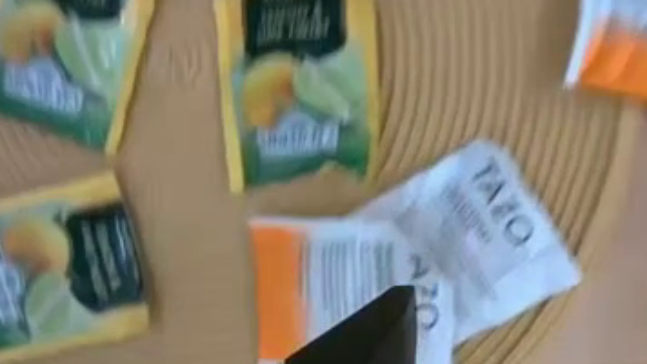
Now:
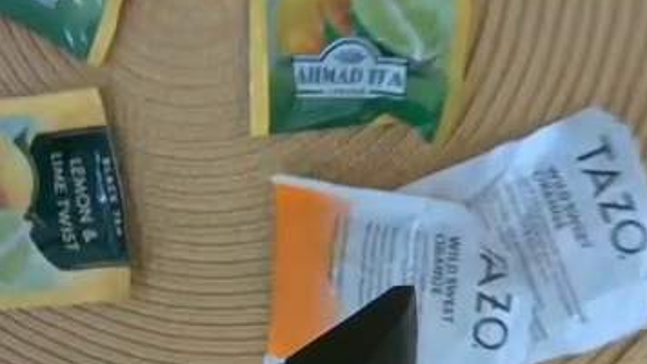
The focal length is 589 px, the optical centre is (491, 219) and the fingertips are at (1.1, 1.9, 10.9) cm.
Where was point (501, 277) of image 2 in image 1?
[427, 272]
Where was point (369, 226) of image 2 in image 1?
[325, 248]
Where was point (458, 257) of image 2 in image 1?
[393, 261]
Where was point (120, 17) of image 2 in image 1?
[126, 117]
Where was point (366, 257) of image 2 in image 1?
[325, 272]
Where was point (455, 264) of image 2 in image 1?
[391, 267]
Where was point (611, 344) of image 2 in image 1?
[521, 316]
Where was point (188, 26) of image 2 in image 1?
[177, 117]
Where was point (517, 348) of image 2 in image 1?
[446, 325]
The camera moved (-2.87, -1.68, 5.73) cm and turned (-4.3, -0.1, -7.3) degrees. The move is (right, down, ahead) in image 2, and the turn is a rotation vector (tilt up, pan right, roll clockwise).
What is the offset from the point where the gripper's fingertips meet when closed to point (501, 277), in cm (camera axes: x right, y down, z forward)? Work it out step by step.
In image 1: (427, 272)
Lens distortion: small
Without the rotation = (427, 272) rotated by (4.3, 0.1, 7.3) degrees = (425, 219)
Disparity in x = 425 − 501 = -76 px
Pixels from centre = 425 − 491 = -66 px
Depth = (focal length × move right − pixels from centre × move ahead) / disparity = (589 × (-2.87) − (-66) × 5.73) / (-76) = (-1690.43 − (-378.18)) / (-76) = -1312.25 / (-76) = 17.3 cm
Right of the camera = (x − centre x) × depth / focal length = (501 − 491) × 17.3 / 589 = 0.3 cm
Down from the camera = (y − centre y) × depth / focal length = (277 − 219) × 17.3 / 589 = 1.7 cm
From the fingertips = (right, down, depth) − fingertips = (0.3, 1.7, 17.3) − (1.1, 1.9, 10.9) = (-0.8, -0.2, 6.4) cm
Between the fingers? no
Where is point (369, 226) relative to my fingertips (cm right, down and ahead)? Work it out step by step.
In image 1: (325, 248)
Lens distortion: small
Without the rotation = (325, 248) rotated by (4.3, 0.1, 7.3) degrees = (327, 183)
Disparity in y = 183 − 226 = -43 px
Pixels from centre = 183 − 219 = -36 px
Depth = (focal length × move down − pixels from centre × move ahead) / disparity = (589 × (-1.68) − (-36) × 5.73) / (-43) = (-989.52 − (-206.28)) / (-43) = -783.24 / (-43) = 18.2 cm
Right of the camera = (x − centre x) × depth / focal length = (369 − 491) × 18.2 / 589 = -3.8 cm
Down from the camera = (y − centre y) × depth / focal length = (226 − 219) × 18.2 / 589 = 0.2 cm
From the fingertips = (right, down, depth) − fingertips = (-3.8, 0.2, 18.2) − (1.1, 1.9, 10.9) = (-4.9, -1.7, 7.3) cm
Between the fingers? no
